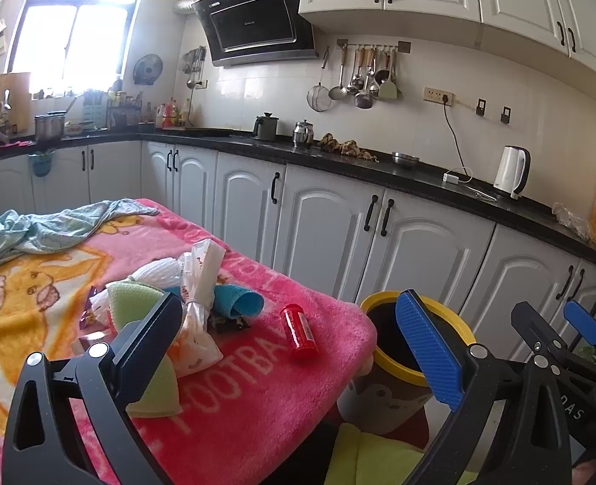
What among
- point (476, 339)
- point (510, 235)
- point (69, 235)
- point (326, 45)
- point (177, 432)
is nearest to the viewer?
point (177, 432)

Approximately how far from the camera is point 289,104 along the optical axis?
58.75 inches

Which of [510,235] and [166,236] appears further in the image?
[510,235]

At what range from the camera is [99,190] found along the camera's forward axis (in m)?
1.345

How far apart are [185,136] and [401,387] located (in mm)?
1449

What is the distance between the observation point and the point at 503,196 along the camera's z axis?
88.2cm

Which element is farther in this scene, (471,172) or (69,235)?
(471,172)

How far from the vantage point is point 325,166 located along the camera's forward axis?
2.935 feet

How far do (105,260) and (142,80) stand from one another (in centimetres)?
216.2

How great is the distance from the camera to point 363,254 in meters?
0.930

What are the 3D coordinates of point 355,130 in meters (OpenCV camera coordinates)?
(0.325, -0.614, 1.342)

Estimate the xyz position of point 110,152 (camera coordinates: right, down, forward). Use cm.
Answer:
(-123.9, -57.8, 133.7)

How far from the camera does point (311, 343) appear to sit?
31.1 centimetres

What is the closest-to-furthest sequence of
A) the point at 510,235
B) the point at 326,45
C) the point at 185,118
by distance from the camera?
the point at 510,235 < the point at 326,45 < the point at 185,118

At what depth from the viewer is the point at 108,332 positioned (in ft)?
0.791

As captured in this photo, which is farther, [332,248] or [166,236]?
[332,248]

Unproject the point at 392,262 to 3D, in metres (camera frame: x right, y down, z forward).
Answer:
(0.331, 0.071, 0.878)

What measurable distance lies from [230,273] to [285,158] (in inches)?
24.70

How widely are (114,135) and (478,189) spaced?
209.2cm

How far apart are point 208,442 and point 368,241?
81.5cm

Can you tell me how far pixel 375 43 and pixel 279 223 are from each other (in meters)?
1.141

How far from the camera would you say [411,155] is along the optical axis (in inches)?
48.14

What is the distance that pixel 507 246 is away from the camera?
642mm
